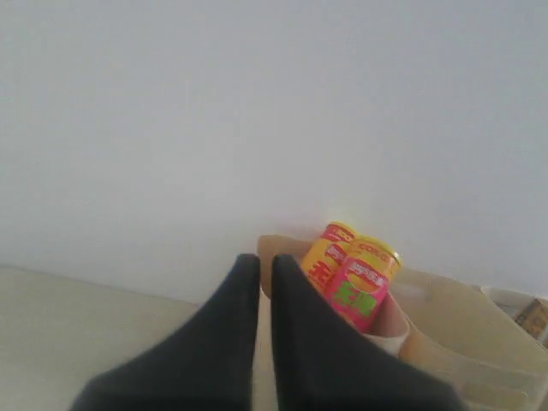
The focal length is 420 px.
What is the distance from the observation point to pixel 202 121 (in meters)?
0.59

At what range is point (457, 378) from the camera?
0.44 meters

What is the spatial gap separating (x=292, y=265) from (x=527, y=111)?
0.63 metres

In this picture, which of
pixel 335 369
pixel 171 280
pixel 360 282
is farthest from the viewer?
pixel 171 280

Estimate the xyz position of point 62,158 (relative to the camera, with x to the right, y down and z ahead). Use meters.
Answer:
(-0.294, -0.039, 0.595)

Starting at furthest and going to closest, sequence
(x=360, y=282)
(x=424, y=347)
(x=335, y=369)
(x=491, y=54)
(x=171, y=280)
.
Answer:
(x=171, y=280) > (x=491, y=54) > (x=360, y=282) > (x=424, y=347) > (x=335, y=369)

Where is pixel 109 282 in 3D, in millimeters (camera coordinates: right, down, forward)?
(-251, 148, 653)

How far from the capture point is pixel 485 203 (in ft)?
2.13

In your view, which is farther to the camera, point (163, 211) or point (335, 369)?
point (163, 211)

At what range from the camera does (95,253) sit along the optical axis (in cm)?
63.8

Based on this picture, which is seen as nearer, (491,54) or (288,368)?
(288,368)

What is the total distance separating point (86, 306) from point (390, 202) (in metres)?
0.46

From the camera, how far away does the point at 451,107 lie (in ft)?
1.97

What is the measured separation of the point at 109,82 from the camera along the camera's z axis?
1.866 feet

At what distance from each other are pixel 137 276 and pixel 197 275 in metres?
0.09

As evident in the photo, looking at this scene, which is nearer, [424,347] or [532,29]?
[424,347]

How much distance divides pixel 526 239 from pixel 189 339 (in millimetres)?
730

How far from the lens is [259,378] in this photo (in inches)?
18.26

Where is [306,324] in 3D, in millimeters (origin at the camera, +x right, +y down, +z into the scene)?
(6, 26, 79)

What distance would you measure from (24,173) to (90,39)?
211 mm

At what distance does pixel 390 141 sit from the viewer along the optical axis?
0.61 m

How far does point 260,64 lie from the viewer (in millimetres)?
569

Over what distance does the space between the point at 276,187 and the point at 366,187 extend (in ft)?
0.44
